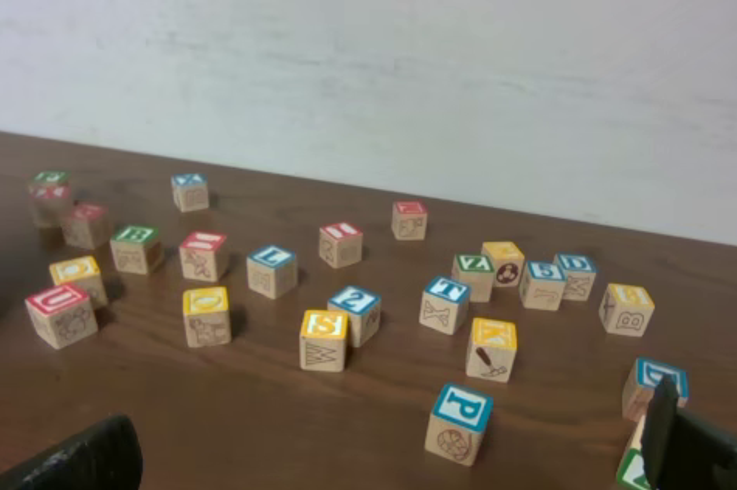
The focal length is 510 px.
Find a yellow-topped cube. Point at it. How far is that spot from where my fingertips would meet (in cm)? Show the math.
Where the fingertips would meet: pixel (388, 462), depth: about 9.5 cm
Yellow-topped cube: pixel (205, 301), depth: about 35.4 cm
Forward = object depth - fingertip depth = 35.4 - 9.5 = 25.9 cm
Right of the fingertips: about -12.9 cm
Down from the fingertips: about -1.8 cm
Total distance = sqrt(forward^2 + right^2 + down^2) = sqrt(25.9^2 + (-12.9)^2 + (-1.8)^2) = 29.0 cm
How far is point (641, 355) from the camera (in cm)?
39.6
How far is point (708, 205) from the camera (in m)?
0.560
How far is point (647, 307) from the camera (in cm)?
40.1
